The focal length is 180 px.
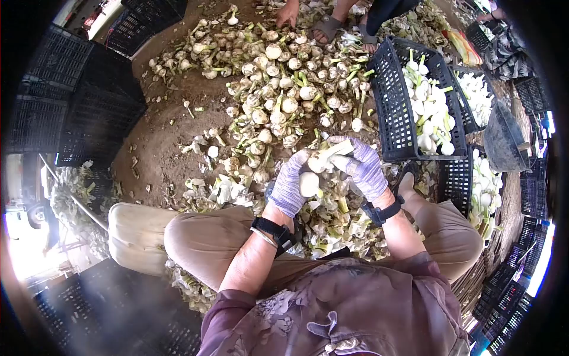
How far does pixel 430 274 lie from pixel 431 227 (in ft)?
0.76

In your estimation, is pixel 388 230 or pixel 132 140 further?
pixel 132 140

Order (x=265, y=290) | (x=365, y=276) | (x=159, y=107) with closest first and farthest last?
(x=365, y=276), (x=265, y=290), (x=159, y=107)

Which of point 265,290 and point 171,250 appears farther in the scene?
point 265,290

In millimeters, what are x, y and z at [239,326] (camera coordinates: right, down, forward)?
(-55, 191, 172)

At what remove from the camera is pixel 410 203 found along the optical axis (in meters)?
0.50

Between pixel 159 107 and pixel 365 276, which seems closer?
pixel 365 276

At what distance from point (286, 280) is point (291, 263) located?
0.142 feet

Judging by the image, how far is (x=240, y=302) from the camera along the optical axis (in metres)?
0.24

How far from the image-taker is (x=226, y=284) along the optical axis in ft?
0.91

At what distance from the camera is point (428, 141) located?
464 millimetres

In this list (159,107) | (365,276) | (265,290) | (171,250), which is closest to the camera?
(365,276)

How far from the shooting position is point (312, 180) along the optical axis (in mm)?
334

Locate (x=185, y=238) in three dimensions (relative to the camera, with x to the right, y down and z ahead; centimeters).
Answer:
(-17.9, 11.0, 28.8)

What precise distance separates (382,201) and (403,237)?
0.276ft

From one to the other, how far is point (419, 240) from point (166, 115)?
1009 millimetres

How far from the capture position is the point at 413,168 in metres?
0.60

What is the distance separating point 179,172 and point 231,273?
57.7cm

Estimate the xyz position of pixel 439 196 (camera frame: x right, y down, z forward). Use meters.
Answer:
(0.733, 0.084, 0.609)

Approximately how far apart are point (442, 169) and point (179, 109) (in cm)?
123.8

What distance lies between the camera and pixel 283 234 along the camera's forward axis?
32.7 cm

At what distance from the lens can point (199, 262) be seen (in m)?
0.29

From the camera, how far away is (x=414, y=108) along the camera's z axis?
0.49 meters
